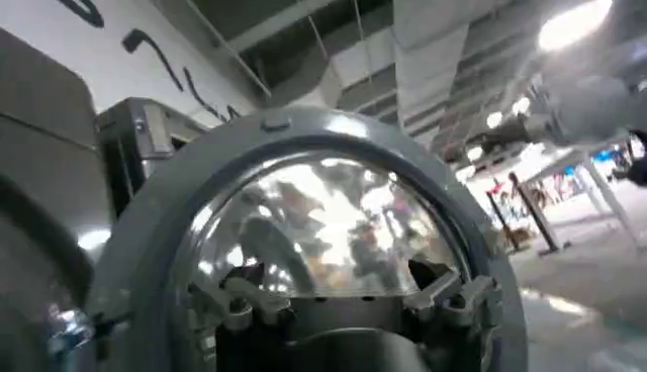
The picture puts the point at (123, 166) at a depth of 0.55 m.
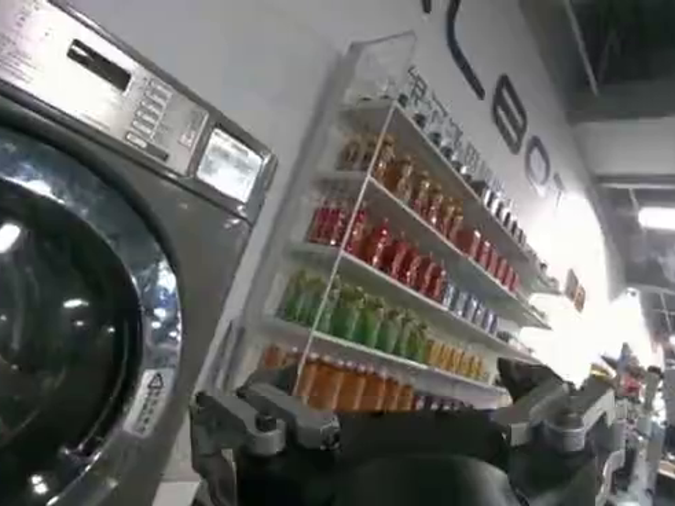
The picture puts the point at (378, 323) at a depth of 2.14 m.
